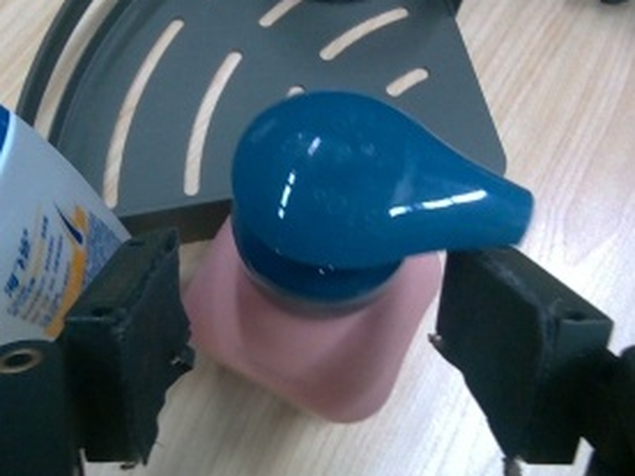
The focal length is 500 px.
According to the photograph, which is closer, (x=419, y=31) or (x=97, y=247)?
(x=97, y=247)

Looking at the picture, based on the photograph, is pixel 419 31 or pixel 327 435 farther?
pixel 419 31

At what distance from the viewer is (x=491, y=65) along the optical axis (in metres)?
0.27

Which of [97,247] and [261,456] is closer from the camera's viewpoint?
[97,247]

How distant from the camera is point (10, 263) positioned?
95 mm

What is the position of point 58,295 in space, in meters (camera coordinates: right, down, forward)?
(-0.063, 0.014, 0.115)

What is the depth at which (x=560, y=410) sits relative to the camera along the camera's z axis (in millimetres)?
78

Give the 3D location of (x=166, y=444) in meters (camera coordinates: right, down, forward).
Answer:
(-0.063, 0.087, 0.201)

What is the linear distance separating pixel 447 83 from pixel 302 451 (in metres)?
0.19

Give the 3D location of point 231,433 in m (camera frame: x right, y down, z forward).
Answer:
(-0.036, 0.082, 0.204)

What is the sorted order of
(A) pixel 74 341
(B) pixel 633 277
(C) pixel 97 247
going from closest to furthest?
(A) pixel 74 341
(C) pixel 97 247
(B) pixel 633 277

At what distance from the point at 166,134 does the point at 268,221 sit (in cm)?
18.0

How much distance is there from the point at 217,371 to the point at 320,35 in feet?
0.60

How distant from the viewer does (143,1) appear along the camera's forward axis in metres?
0.27

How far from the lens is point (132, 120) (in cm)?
25.0

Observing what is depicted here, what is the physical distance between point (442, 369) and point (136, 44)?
226mm

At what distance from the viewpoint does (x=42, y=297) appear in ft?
0.36

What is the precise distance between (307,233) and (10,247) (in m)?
0.06

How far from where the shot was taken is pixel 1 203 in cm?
9.1

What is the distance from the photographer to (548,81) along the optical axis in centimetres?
26.9

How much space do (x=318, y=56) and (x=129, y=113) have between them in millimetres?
104

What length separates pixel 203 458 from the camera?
20.0 cm

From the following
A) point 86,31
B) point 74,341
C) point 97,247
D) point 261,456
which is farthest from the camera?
point 86,31
